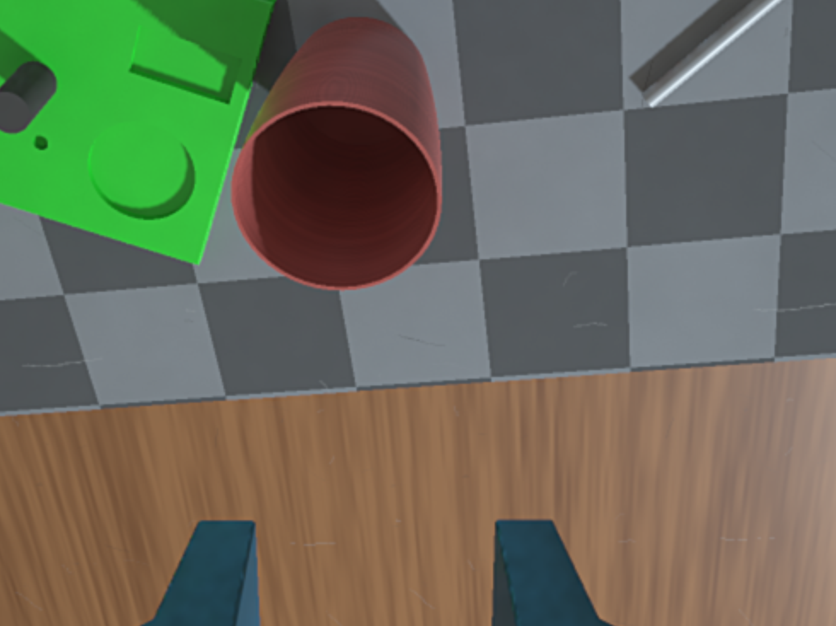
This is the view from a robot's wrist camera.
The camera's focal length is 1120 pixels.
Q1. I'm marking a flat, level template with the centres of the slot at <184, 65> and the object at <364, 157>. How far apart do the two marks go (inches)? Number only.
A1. 2.3

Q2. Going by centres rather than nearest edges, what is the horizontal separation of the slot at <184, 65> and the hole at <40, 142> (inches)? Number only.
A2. 2.4

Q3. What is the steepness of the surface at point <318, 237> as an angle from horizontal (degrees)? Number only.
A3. 88

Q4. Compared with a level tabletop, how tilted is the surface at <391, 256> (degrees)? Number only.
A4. 89

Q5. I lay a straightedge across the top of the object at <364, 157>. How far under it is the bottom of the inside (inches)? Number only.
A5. 3.4

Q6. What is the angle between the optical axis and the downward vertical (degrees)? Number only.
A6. 33

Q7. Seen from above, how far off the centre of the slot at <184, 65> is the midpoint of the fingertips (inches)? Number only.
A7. 3.3

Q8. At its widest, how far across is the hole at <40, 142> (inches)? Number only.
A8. 0.2

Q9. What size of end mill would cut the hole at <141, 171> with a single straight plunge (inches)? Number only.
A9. 1.5

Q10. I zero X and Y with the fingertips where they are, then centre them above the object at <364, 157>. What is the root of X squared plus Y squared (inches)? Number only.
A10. 1.5

